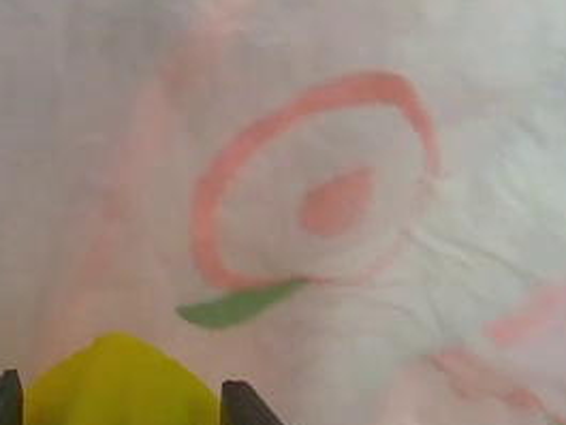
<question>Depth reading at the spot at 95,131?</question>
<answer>172 mm</answer>
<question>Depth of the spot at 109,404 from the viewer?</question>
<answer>130 mm</answer>
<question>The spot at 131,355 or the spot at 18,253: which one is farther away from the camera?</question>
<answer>the spot at 18,253</answer>
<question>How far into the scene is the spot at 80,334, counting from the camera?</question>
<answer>182 mm</answer>
